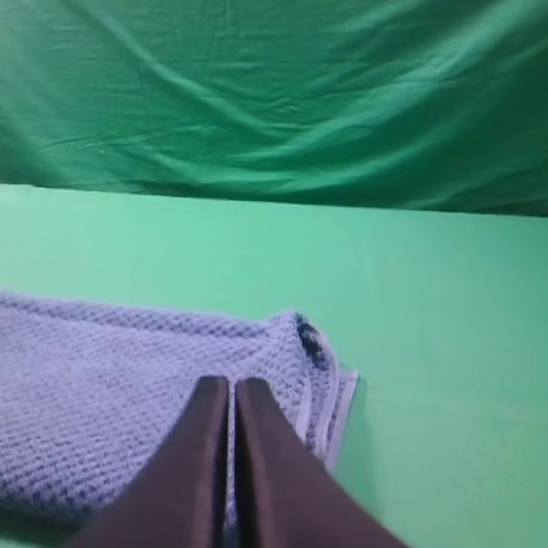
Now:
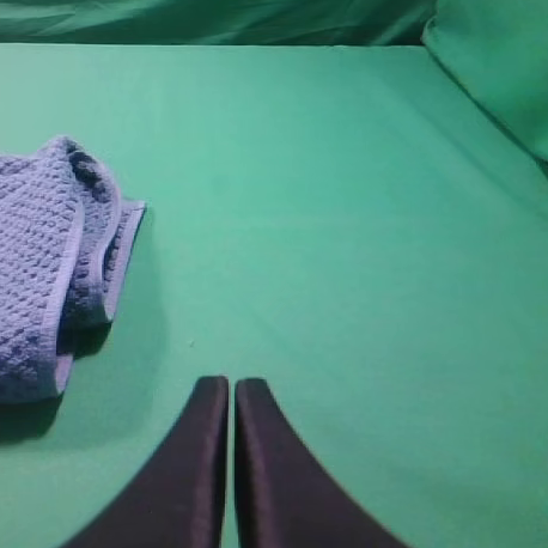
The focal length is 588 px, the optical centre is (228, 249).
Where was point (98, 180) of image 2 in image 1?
[319, 349]
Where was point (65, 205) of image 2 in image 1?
[296, 378]
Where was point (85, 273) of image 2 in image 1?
[312, 445]
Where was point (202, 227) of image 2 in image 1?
[412, 407]
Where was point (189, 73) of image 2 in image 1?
[397, 240]
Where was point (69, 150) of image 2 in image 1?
[298, 322]
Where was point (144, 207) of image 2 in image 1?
[357, 377]
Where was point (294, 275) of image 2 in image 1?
[506, 474]
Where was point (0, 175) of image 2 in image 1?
[240, 337]
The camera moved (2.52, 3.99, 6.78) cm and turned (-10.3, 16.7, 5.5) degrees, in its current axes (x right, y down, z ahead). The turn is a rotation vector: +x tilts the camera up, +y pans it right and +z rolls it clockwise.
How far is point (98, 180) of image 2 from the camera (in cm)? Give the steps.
Match in image 1: (319, 349)
Lens distortion: small
Corrected for the turn = (319, 349) rotated by (10.3, -16.7, -5.5) degrees = (150, 241)
Shift in y = 241 − 180 = 61 px
Pixels from centre = 241 − 249 = -8 px
Depth = (focal length × move down − pixels from centre × move ahead) ÷ shift = (588 × 3.99 − (-8) × 6.78) ÷ 61 = (2346.12 − (-54.24)) ÷ 61 = 2400.36 ÷ 61 = 39.4 cm
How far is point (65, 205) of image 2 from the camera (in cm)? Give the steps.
Match in image 1: (296, 378)
Lens distortion: small
Corrected for the turn = (296, 378) rotated by (10.3, -16.7, -5.5) degrees = (130, 271)
Shift in y = 271 − 205 = 66 px
Pixels from centre = 271 − 249 = 22 px
Depth = (focal length × move down − pixels from centre × move ahead) ÷ shift = (588 × 3.99 − 22 × 6.78) ÷ 66 = (2346.12 − 149.16) ÷ 66 = 2196.96 ÷ 66 = 33.3 cm
